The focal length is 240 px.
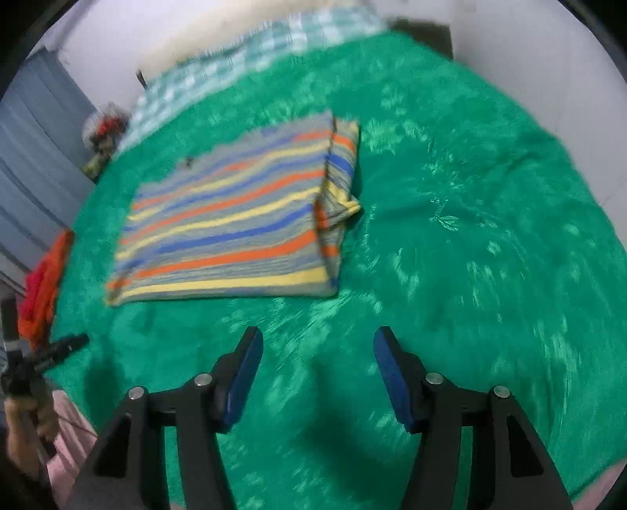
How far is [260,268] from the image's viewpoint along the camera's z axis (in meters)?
0.19

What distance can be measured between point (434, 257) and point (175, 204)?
32.2cm

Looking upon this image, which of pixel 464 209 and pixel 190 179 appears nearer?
pixel 464 209

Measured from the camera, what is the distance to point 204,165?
1.041ft

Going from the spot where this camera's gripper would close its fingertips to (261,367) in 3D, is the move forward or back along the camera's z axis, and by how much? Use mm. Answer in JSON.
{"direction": "forward", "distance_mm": 27}

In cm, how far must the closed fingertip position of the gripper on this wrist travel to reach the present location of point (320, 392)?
4.1

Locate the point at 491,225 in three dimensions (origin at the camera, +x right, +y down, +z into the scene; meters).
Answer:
(0.131, -0.032, 0.142)

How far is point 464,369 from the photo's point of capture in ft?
0.37

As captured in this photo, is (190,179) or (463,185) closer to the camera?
(463,185)

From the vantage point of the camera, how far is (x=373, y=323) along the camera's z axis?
0.15m

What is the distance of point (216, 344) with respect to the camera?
176 mm

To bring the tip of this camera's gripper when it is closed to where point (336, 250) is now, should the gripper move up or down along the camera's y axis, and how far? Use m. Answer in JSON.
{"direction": "up", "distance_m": 0.050}

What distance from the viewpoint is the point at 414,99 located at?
23.7 centimetres

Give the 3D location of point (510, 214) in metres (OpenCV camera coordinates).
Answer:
(0.151, -0.041, 0.137)

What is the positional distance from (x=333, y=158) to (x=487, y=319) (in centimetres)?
19.1

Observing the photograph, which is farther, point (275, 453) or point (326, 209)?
point (326, 209)

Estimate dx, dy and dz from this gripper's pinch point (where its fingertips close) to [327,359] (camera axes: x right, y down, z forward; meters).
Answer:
(0.007, 0.021, 0.016)

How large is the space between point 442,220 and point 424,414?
0.462 ft

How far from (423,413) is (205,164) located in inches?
15.19

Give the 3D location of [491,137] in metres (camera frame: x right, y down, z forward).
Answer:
(0.179, -0.132, 0.166)

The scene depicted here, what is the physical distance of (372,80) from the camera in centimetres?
29.8

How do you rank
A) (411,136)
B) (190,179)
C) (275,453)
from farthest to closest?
(190,179) → (411,136) → (275,453)

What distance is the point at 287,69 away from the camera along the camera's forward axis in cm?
50.4

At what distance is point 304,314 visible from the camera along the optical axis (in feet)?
0.54

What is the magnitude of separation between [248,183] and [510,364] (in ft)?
0.93

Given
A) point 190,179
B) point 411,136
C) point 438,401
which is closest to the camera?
point 438,401

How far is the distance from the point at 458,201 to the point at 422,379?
0.15 meters
